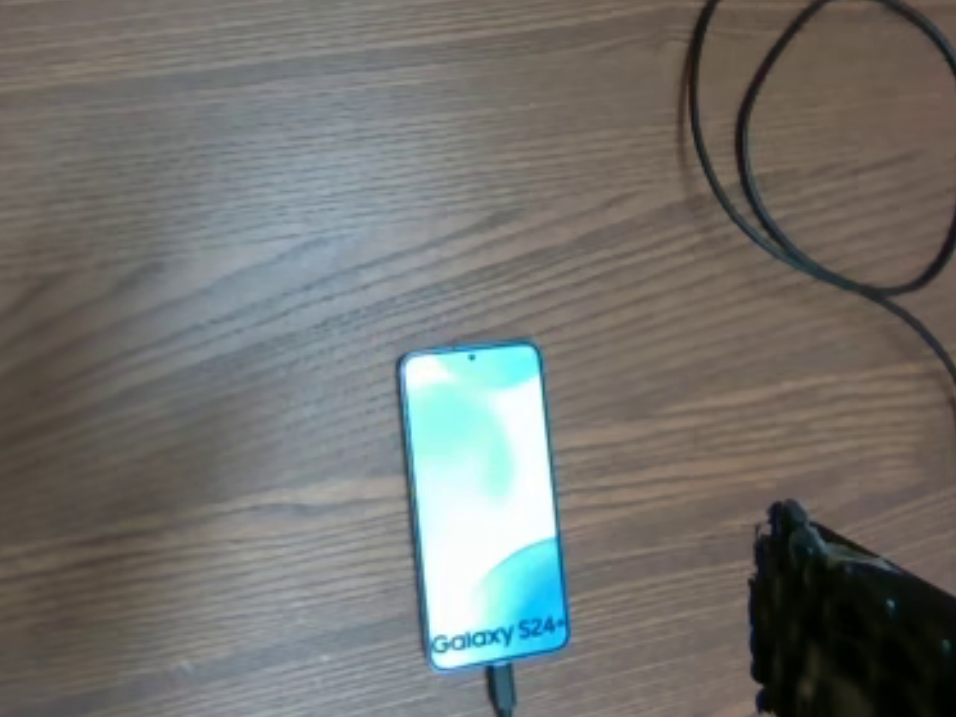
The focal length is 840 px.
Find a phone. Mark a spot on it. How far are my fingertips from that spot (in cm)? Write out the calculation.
Where the fingertips would meet: pixel (359, 557), depth ≈ 9.5 cm
Phone: pixel (471, 386), depth ≈ 42.4 cm
Forward = object depth - fingertip depth = 42.4 - 9.5 = 32.9 cm
Right of the fingertips ≈ 5.3 cm
Down from the fingertips ≈ 3.0 cm
Straight-line distance = sqrt(forward^2 + right^2 + down^2) = sqrt(32.9^2 + 5.3^2 + 3.0^2) = 33.5 cm
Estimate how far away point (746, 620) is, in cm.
45.5
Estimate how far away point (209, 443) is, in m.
0.40
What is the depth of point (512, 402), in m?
0.43
